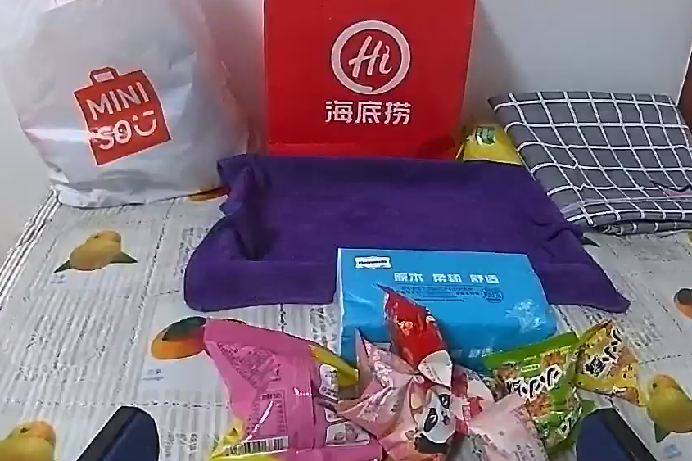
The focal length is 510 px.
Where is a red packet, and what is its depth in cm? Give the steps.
Position in the image: (414, 331)
Endpoints: (396, 292), (437, 383)
Size in pixels = √((437 - 396)² + (383 - 292)²) = 100 px
Actual size ≈ 6.1 cm
Distance = focal length × actual size / size in pixels = 510 × 6.1 / 100 = 31.1 cm
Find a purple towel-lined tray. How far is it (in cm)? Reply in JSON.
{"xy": [377, 208], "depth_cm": 54.5}
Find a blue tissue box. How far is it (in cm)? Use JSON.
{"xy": [443, 298], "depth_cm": 34.7}
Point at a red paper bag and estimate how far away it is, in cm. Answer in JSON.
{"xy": [369, 52], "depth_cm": 50.2}
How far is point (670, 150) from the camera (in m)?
0.649
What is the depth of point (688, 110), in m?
0.705
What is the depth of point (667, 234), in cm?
56.6
